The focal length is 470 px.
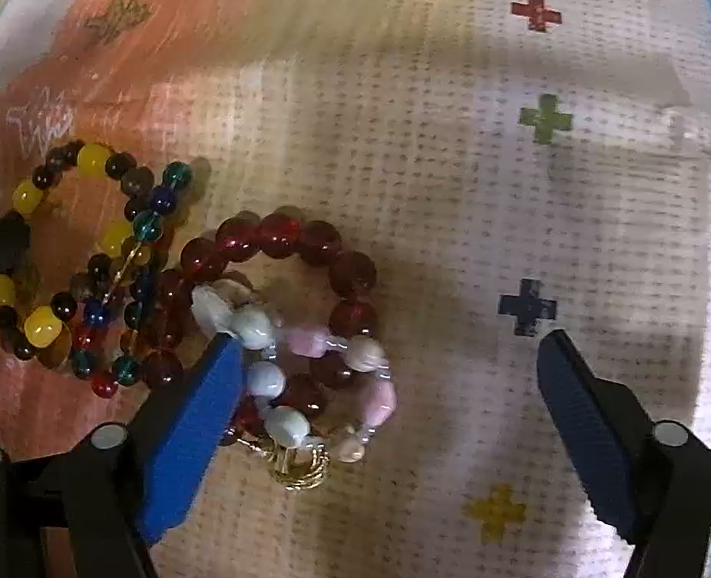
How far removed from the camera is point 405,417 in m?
0.123

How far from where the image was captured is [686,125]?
11.6cm

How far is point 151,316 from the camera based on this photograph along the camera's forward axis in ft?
0.454

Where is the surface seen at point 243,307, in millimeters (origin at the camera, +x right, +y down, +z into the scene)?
(-32, 6, 131)

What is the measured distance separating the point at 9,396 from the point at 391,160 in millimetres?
164

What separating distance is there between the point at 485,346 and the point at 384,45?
99 millimetres

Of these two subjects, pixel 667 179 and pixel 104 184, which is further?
pixel 104 184

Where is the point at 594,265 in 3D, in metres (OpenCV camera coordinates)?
(0.066, -0.005, 0.119)

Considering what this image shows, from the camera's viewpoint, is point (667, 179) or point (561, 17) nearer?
point (667, 179)

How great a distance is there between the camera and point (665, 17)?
13.5 cm

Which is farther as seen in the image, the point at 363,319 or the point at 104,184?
the point at 104,184

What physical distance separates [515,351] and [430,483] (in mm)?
42

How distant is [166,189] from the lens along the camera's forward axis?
0.132 meters

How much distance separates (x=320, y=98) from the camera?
0.138 m

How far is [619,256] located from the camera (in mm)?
117

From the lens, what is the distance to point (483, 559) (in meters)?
0.108

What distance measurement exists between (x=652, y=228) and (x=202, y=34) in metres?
0.172

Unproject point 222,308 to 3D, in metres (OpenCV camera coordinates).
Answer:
(-0.038, 0.006, 0.130)

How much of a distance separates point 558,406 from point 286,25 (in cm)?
14.9

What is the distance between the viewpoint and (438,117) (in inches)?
5.18

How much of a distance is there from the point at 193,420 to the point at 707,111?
18.0 centimetres
